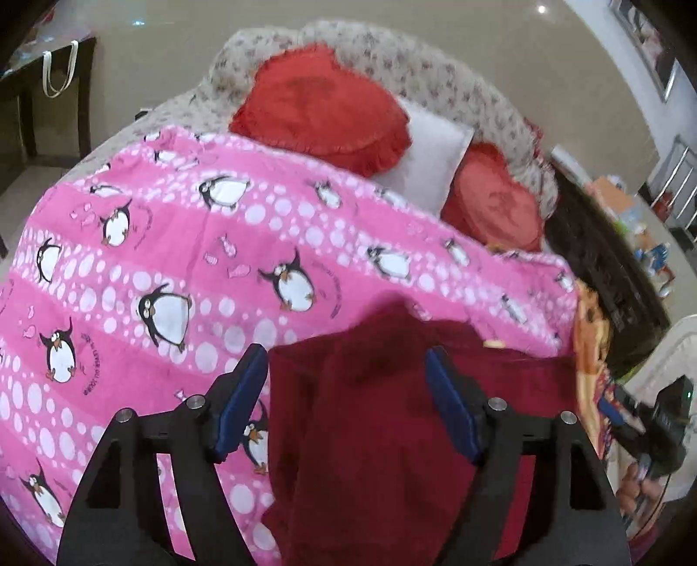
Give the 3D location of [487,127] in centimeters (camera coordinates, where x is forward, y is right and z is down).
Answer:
(67.1, 46.3, -51.1)

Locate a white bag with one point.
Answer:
[46,72]

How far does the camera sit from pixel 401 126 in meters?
0.52

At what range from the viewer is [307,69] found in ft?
1.60

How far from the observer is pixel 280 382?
0.17 m

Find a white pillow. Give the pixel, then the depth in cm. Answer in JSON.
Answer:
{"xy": [427, 161], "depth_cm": 60.8}

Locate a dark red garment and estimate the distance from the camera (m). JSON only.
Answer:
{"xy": [392, 413], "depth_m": 0.193}

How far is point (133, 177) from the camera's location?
272 millimetres

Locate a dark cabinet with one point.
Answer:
(606, 269)

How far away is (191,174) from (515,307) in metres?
0.44

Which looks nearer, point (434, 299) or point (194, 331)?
point (194, 331)

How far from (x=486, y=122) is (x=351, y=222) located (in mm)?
735

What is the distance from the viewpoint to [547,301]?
44.2 centimetres

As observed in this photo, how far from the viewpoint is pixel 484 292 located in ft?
0.99

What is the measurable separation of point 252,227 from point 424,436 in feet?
0.77

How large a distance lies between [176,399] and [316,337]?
0.406 ft

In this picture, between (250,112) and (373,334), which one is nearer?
(373,334)

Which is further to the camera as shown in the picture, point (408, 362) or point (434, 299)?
point (434, 299)

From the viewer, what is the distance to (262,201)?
24.8cm

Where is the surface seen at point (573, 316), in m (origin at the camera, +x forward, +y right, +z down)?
(0.400, 0.470, 0.064)

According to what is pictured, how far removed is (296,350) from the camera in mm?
188

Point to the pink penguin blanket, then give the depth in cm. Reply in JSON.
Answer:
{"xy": [174, 261], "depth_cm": 19.3}
